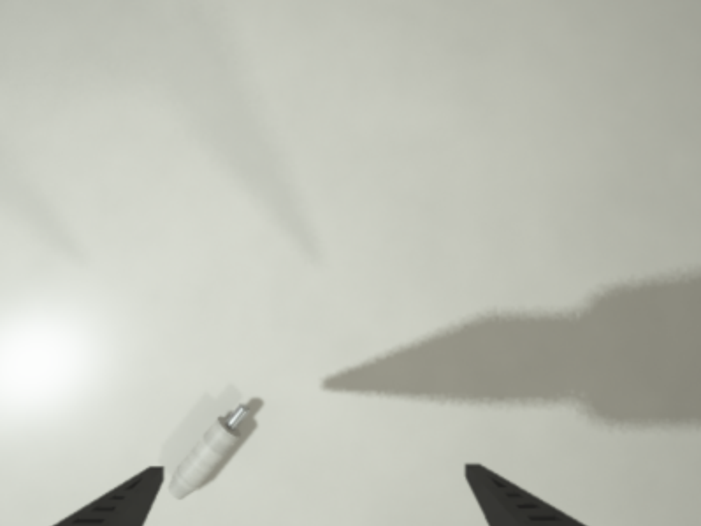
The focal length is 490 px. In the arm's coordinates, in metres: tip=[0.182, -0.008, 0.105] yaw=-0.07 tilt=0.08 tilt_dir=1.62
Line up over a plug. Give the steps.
Plug: at (206, 452)
Going straight down, the gripper lands at: (314, 410)
Gap right in the picture ≈ -0.045 m
Gap up in the picture ≈ -0.014 m
Picture right, in the arm's axes = (cos(yaw), sin(yaw)) = (cos(-0.07), sin(-0.07)) = (0.998, -0.070)
Picture up, in the arm's axes = (-sin(yaw), cos(yaw)) = (0.070, 0.998)
Move = gap right * picture right + gap up * picture up = -0.045 * (0.998, -0.070) + (-0.014) * (0.070, 0.998) = (-0.046, -0.011) m
Goal = tip + move = (0.182, -0.008) + (-0.046, -0.011) = (0.136, -0.019) m
Distance to move = sqrt((-0.046)^2 + (-0.011)^2) = 0.047 m
Lined up before the move (within 0.02 m)? 0.047 >= 0.02, so no
